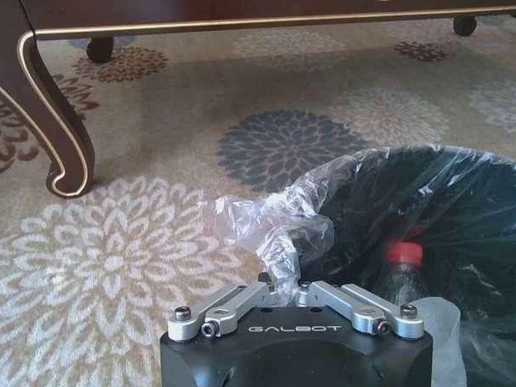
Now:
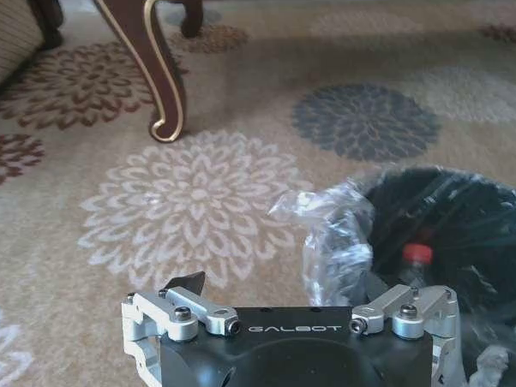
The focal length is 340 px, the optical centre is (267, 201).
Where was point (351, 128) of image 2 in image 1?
[282, 163]
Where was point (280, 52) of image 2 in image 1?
[202, 78]
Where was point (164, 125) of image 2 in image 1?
[65, 179]
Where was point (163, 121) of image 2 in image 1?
[63, 174]
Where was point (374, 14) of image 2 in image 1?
[296, 33]
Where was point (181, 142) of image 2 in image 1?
[90, 196]
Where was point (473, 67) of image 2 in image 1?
[394, 87]
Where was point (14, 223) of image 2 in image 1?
out of view
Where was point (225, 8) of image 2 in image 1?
hidden
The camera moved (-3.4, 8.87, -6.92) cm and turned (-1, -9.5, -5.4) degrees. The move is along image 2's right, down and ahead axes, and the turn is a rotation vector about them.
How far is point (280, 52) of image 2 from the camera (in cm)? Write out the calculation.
Match in image 1: (202, 78)
Lens distortion: small
Without the rotation = (202, 78) rotated by (1, 9.5, 5.4) degrees = (271, 70)
Shift in y = 70 - 52 = 18 px
Pixels from centre = 70 - 201 = -131 px
Depth = (focal length * move down - pixels from centre * move ahead) / shift = (340 * 8.87 - (-131) * (-6.92)) / 18 = (3015.8 - 906.52) / 18 = 2109.28 / 18 = 117.2 cm
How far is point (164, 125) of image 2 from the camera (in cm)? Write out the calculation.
Match in image 1: (65, 179)
Lens distortion: small
Without the rotation = (65, 179) rotated by (1, 9.5, 5.4) degrees = (138, 160)
Shift in y = 160 - 125 = 35 px
Pixels from centre = 160 - 201 = -41 px
Depth = (focal length * move down - pixels from centre * move ahead) / shift = (340 * 8.87 - (-41) * (-6.92)) / 35 = (3015.8 - 283.72) / 35 = 2732.08 / 35 = 78.1 cm
